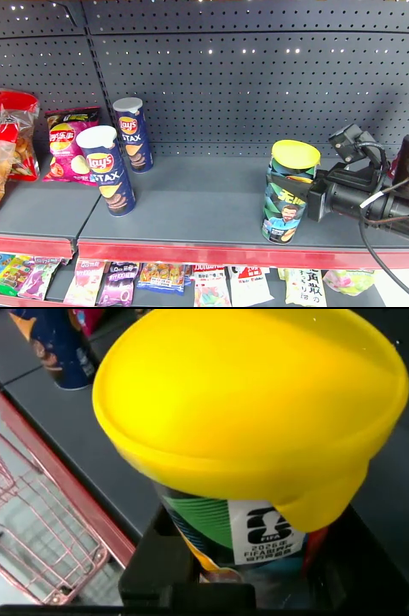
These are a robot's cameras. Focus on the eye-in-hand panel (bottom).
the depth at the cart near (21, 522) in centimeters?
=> 134.5 cm
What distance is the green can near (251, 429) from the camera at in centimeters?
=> 4.9 cm
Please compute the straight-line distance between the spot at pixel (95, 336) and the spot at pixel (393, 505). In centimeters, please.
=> 48.9 cm
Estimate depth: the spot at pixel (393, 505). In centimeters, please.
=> 25.4 cm
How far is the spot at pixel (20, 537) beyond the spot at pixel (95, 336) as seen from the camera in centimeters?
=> 82.9 cm
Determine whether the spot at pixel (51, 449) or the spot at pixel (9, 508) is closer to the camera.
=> the spot at pixel (51, 449)
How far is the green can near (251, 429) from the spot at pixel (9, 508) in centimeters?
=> 164.2 cm
